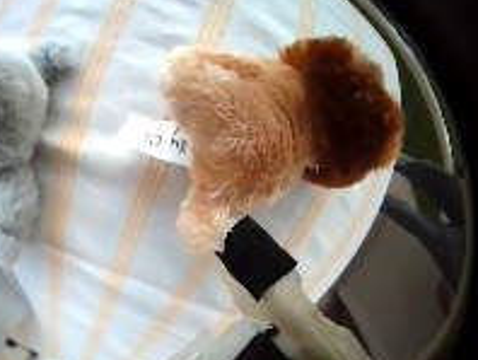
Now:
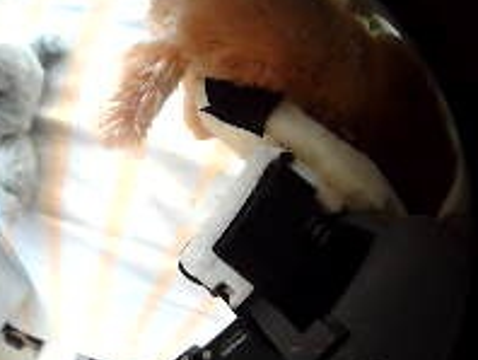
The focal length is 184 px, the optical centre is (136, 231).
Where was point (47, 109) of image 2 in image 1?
[51, 134]
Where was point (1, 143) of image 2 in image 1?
out of view
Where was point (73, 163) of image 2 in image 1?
[78, 196]
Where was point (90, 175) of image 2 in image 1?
[96, 211]
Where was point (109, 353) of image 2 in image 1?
out of view
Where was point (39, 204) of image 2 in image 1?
[41, 233]
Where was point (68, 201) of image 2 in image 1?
[72, 235]
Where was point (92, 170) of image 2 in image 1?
[98, 206]
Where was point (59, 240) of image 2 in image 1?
[60, 270]
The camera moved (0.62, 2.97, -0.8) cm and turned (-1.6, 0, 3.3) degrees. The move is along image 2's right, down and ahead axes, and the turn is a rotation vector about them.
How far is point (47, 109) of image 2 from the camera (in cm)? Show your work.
In image 1: (51, 134)
Lens distortion: too large to triangulate
Depth ≈ 12.6 cm
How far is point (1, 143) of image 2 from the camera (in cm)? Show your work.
In image 1: out of view, so can't triangulate
Depth ≈ 9.8 cm
